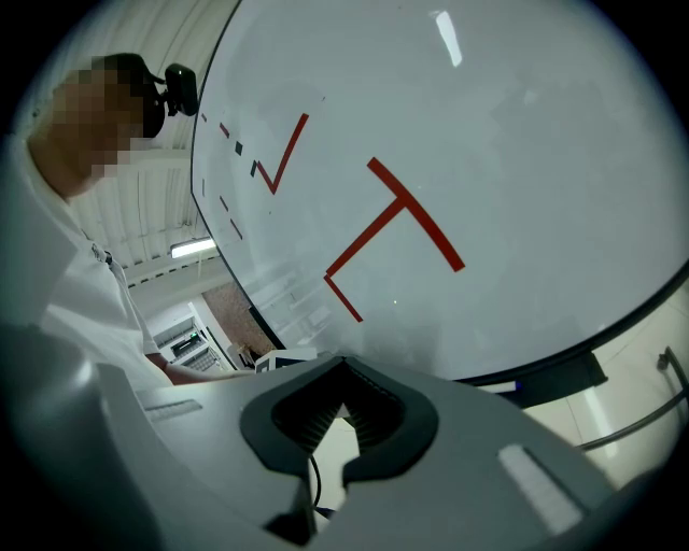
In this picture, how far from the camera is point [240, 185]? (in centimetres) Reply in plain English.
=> In this image, the depth of point [240, 185] is roughly 25.4 cm.
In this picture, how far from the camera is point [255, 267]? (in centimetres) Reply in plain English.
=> In this image, the depth of point [255, 267] is roughly 34.4 cm.
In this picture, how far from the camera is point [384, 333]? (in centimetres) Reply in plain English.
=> In this image, the depth of point [384, 333] is roughly 20.4 cm.
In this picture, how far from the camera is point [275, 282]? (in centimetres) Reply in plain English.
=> In this image, the depth of point [275, 282] is roughly 31.7 cm.
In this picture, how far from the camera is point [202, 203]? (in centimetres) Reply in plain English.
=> In this image, the depth of point [202, 203] is roughly 43.3 cm.
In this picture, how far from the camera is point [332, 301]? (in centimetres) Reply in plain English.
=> In this image, the depth of point [332, 301] is roughly 23.7 cm.
